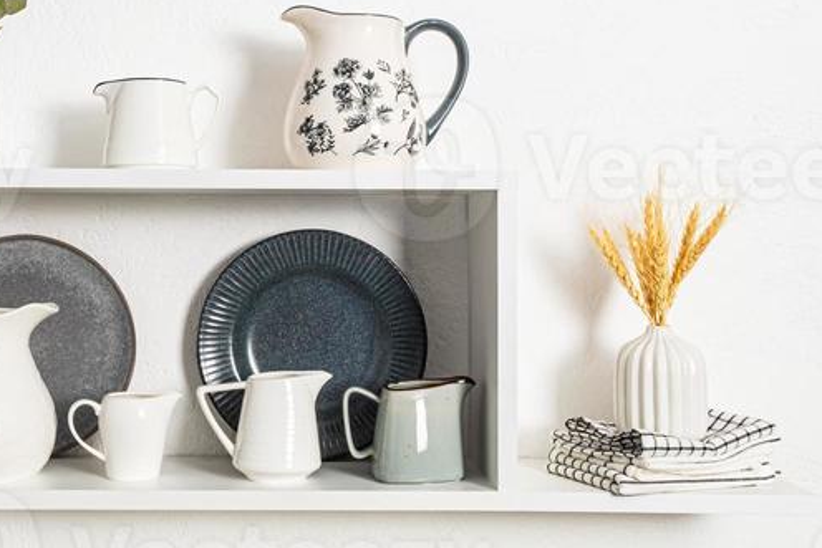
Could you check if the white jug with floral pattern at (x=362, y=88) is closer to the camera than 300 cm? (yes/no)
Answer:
Yes.
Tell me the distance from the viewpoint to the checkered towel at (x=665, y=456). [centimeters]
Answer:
The depth is 180.7 cm.
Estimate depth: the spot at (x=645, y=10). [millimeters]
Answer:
2019 mm, roughly.
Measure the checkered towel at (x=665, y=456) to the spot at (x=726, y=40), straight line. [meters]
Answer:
That's roughly 0.524 m.
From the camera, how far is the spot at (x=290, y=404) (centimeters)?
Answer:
Maybe 182.1 cm.
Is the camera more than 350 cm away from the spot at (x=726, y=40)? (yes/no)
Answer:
No.
